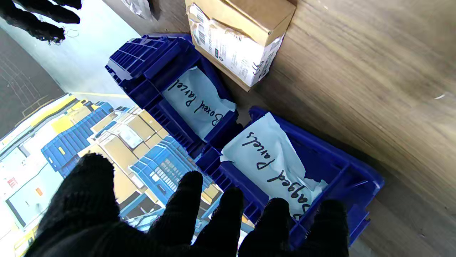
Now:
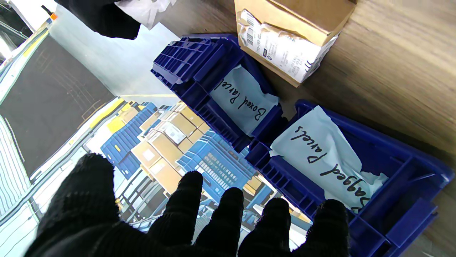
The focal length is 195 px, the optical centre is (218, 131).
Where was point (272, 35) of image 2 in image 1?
[219, 33]
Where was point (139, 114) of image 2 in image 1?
[92, 114]
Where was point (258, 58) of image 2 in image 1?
[212, 59]
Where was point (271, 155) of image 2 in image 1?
[221, 160]
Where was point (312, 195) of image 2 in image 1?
[258, 202]
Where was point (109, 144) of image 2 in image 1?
[52, 146]
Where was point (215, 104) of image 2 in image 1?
[168, 105]
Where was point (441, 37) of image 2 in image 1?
[368, 44]
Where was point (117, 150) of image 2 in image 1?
[61, 153]
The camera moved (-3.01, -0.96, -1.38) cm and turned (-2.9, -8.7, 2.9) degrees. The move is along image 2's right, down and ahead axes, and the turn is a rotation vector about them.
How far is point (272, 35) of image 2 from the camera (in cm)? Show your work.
Match in image 1: (219, 33)
Lens distortion: small
Without the rotation = (219, 33) rotated by (2.9, 8.7, -2.9) degrees = (244, 18)
Parallax in x = 244 - 272 = -28 px
Pixels from centre = 244 - 218 = 26 px
Depth = (focal length * move right - pixels from centre * move ahead) / parallax = (195 * (-3.01) - 26 * (-1.38)) / (-28) = (-586.95 - (-35.88)) / (-28) = -551.07 / (-28) = 19.7 cm
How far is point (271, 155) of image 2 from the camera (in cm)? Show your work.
Match in image 1: (221, 160)
Lens distortion: small
Without the rotation = (221, 160) rotated by (2.9, 8.7, -2.9) degrees = (252, 149)
Parallax in x = 252 - 271 = -19 px
Pixels from centre = 252 - 218 = 34 px
Depth = (focal length * move right - pixels from centre * move ahead) / parallax = (195 * (-3.01) - 34 * (-1.38)) / (-19) = (-586.95 - (-46.92)) / (-19) = -540.03 / (-19) = 28.4 cm
